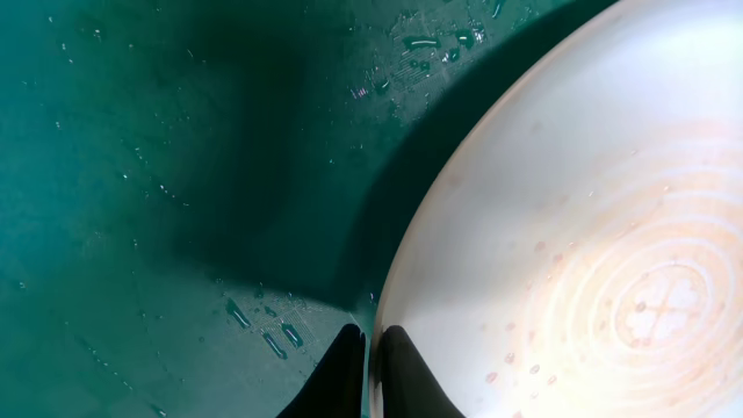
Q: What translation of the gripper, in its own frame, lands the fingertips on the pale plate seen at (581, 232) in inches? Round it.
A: Right 2 in, then up 1 in, then forward 1 in.
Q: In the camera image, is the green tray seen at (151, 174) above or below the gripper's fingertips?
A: Above.
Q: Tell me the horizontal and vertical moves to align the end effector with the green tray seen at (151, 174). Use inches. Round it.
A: Left 2 in, then up 2 in.
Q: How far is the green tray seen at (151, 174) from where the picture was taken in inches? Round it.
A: Around 3 in.
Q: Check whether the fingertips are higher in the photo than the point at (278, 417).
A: Yes.
